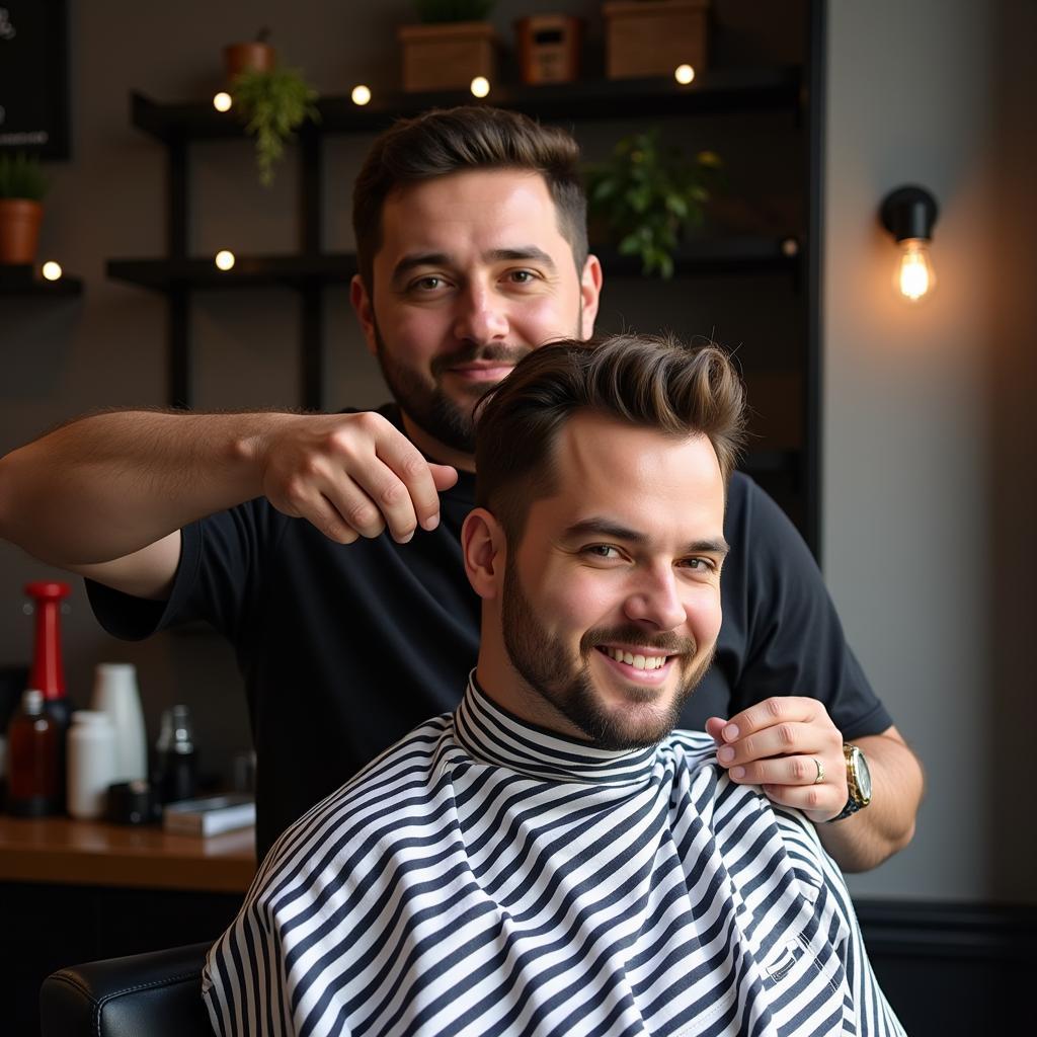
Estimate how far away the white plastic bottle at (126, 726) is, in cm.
327.3
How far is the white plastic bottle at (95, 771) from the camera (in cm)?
315.0
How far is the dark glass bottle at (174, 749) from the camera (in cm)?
318.9
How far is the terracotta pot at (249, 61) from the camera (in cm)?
335.9
